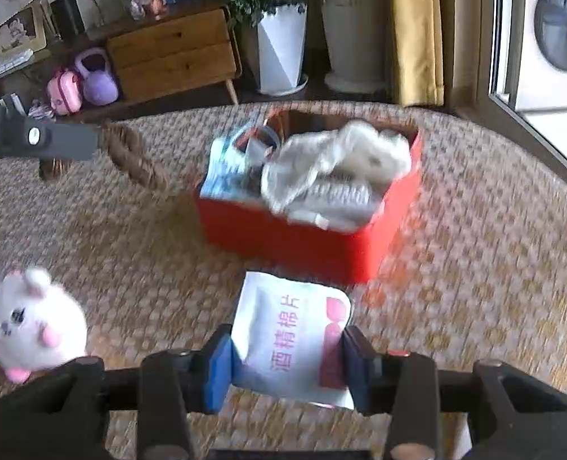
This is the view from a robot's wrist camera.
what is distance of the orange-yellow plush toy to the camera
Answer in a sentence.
The camera can't see the orange-yellow plush toy from here.

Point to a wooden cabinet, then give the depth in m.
x=176, y=56, 1.55m

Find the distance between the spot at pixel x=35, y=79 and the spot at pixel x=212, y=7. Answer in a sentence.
The distance separating the spot at pixel x=35, y=79 and the spot at pixel x=212, y=7 is roughly 0.92m.

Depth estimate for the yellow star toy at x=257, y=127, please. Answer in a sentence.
I can't spot any yellow star toy.

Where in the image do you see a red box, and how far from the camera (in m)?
x=300, y=242, 0.35m

